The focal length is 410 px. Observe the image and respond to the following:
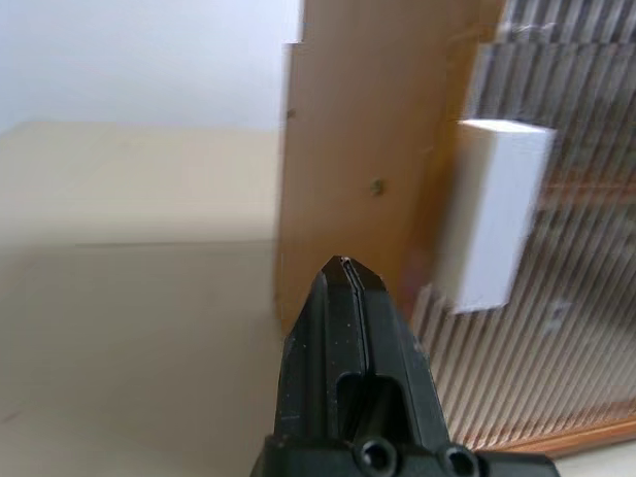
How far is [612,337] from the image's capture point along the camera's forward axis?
6.39 inches

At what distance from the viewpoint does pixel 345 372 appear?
0.215 ft

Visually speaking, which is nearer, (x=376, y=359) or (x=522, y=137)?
(x=376, y=359)

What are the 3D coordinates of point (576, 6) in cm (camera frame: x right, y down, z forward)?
(5.9, -5.3, 9.3)

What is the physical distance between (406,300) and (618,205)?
75 millimetres

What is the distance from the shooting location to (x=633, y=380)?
0.17m

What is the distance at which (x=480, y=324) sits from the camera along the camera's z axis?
0.13 metres

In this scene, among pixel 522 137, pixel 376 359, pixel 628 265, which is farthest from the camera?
pixel 628 265

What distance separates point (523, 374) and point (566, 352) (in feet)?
0.07

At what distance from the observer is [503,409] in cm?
15.8

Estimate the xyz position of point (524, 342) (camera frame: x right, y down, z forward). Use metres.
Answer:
(0.072, 0.037, 0.143)

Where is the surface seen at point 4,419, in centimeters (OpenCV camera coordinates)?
(-13.4, 7.8, 17.1)

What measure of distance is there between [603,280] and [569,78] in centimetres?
7.9

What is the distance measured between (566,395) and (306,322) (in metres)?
0.14

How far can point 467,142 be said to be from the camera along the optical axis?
9.3 centimetres

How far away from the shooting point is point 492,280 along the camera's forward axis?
0.11 m

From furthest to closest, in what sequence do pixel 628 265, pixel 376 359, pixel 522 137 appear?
pixel 628 265 > pixel 522 137 > pixel 376 359

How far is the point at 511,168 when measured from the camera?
9.6 cm

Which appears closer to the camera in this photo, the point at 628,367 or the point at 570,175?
the point at 570,175

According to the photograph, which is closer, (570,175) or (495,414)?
(570,175)

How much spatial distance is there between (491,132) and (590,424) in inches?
6.26

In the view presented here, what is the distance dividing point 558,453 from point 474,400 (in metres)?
0.06

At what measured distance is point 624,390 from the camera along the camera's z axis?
0.559 feet
